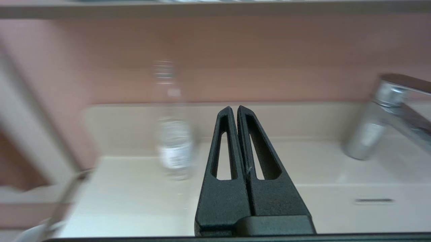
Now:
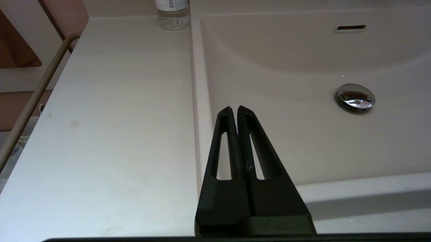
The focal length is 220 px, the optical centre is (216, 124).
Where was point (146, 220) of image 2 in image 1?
out of view
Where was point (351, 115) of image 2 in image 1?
out of view
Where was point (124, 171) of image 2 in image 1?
out of view
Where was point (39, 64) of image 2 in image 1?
[52, 182]
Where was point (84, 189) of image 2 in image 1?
out of view
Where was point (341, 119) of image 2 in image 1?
out of view
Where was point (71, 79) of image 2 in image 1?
out of view
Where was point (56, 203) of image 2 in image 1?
out of view
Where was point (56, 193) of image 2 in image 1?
out of view
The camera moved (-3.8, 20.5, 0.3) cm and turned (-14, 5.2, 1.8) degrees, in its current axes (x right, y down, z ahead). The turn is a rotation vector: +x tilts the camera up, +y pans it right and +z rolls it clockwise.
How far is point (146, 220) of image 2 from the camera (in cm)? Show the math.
Match in image 1: out of view, so can't triangulate
Depth by eye ≈ 24.0 cm
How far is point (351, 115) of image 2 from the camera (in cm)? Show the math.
Match in image 1: out of view, so can't triangulate
Depth by eye ≈ 37.6 cm
